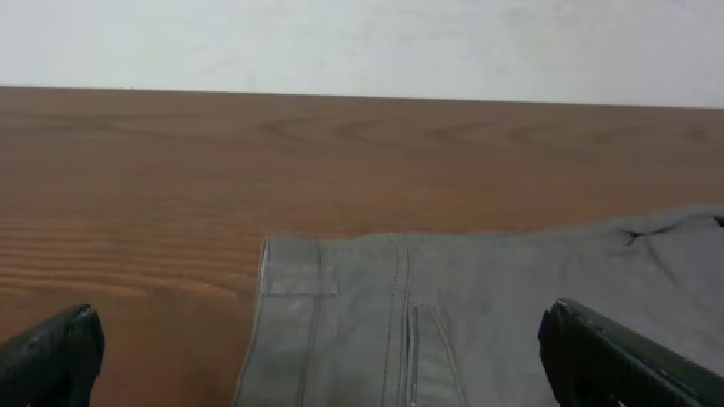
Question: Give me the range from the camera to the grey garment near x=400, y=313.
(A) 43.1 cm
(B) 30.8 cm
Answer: B

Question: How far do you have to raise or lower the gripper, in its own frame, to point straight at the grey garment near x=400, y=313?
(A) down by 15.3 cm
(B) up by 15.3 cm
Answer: A

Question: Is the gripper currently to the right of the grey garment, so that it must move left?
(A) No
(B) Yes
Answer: A

